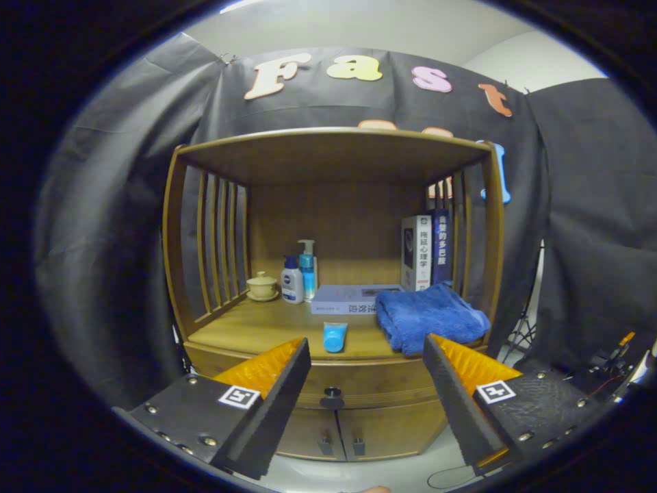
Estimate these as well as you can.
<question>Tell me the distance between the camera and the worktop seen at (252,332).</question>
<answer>About 39.4 centimeters</answer>
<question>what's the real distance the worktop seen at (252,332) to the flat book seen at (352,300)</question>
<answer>About 23.4 centimeters</answer>
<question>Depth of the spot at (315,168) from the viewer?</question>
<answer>About 49.0 centimeters</answer>
